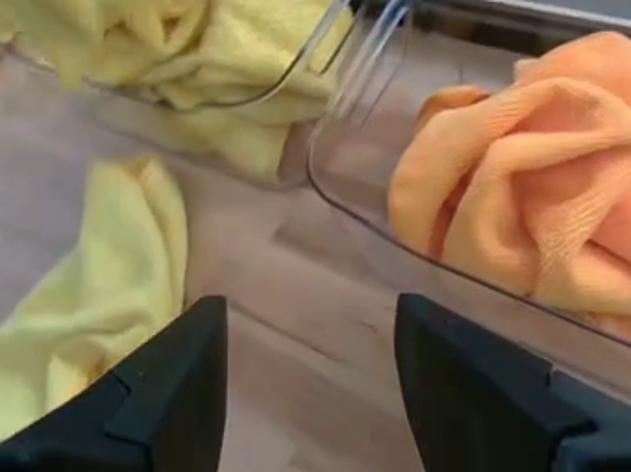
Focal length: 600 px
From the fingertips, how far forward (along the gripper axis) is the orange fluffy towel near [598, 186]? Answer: 13 cm
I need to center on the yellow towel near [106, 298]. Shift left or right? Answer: left
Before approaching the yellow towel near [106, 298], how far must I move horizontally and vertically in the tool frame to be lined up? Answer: left: 10 cm; down: 11 cm
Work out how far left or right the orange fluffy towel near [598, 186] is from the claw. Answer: right: 12 cm
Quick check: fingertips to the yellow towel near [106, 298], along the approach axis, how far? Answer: 21 cm
